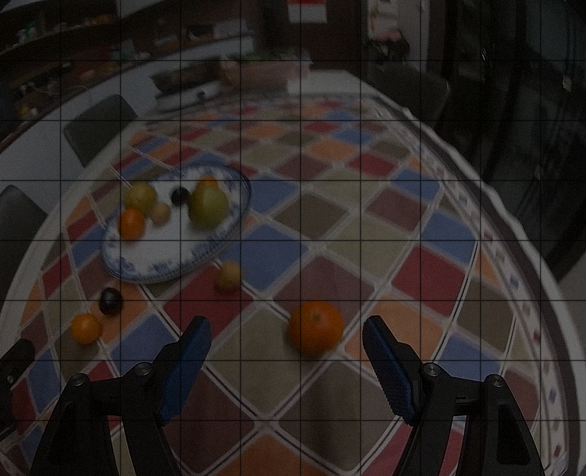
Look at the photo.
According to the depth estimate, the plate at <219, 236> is 0.251m from the camera.
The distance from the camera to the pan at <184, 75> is 0.599m.
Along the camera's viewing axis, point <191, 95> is 0.641m out.
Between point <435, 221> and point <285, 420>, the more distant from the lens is point <435, 221>.
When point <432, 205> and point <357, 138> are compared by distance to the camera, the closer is point <432, 205>.
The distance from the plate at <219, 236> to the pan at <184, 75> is 0.666m.
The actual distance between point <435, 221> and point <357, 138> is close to 0.229m.
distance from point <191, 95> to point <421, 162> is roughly 0.677m
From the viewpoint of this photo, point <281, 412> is 0.146m away.
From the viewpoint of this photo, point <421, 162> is 0.362m away.
